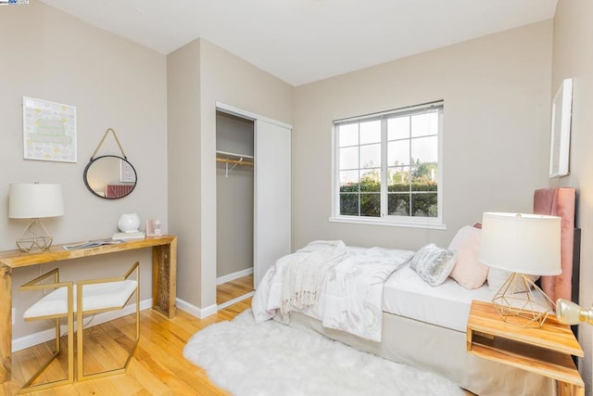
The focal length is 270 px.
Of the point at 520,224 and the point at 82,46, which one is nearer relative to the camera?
the point at 520,224

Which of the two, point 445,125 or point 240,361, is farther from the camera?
point 445,125

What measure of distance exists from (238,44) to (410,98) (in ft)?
6.37

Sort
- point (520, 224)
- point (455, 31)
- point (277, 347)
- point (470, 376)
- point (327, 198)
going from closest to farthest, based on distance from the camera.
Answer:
point (520, 224) < point (470, 376) < point (277, 347) < point (455, 31) < point (327, 198)

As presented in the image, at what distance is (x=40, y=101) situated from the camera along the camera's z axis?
2193mm

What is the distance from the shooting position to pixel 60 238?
2.31m

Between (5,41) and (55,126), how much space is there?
2.13 ft

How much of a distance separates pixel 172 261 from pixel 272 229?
4.15 ft

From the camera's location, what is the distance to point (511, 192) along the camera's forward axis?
2510 mm

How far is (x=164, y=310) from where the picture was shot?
9.05 feet

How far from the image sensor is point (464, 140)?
272 centimetres

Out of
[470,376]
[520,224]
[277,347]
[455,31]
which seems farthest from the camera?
[455,31]

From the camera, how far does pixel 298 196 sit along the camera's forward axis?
3.86 meters

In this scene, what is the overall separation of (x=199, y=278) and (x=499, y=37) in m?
3.70

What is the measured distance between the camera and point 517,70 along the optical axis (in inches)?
97.4

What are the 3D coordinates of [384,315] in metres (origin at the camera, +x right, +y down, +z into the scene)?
(0.65, 0.88, 2.02)

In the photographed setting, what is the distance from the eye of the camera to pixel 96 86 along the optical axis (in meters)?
2.53

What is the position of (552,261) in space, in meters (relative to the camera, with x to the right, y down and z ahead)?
(1.10, 0.27, 1.16)

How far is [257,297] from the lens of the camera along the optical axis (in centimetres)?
259

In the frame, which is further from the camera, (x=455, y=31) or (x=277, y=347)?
(x=455, y=31)

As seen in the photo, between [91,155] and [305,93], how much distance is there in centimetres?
265

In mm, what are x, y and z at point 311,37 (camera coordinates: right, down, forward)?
(152, -1597, 2693)

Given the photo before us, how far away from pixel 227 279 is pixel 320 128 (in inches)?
96.0
